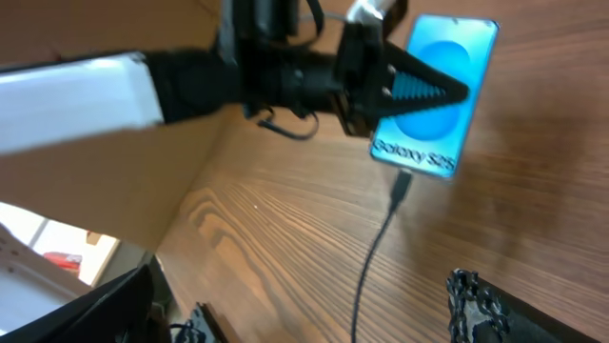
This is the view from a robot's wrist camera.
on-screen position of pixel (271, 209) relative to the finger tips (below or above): Above
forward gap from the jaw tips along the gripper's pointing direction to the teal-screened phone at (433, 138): 16 cm
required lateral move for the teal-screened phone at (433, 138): Right
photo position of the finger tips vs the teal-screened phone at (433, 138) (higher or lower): Lower
